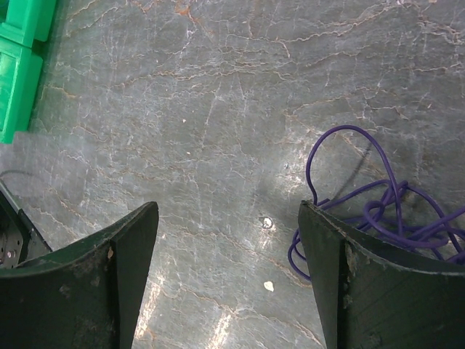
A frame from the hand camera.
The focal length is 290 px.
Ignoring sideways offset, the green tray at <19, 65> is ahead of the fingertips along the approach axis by 8.7 inches.
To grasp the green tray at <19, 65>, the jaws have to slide left.
